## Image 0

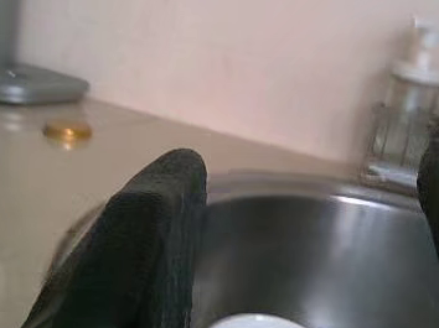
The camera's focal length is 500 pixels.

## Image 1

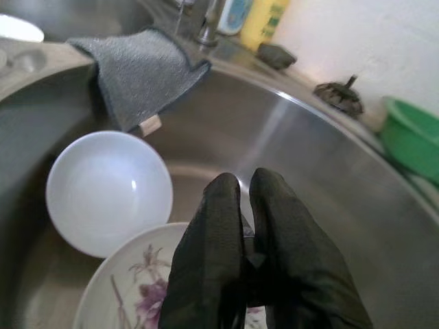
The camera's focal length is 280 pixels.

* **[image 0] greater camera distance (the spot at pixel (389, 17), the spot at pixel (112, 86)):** The spot at pixel (112, 86)
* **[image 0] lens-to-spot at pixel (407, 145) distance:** 52 cm
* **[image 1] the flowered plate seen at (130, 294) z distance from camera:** 25 cm
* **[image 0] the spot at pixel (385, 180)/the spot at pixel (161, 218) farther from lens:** The spot at pixel (385, 180)
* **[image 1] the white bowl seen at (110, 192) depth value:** 30 cm
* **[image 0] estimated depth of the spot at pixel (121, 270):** 6 cm
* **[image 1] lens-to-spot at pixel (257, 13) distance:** 41 cm
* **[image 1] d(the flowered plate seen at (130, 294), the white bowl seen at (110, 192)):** 11 cm
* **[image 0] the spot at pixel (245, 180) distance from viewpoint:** 49 cm
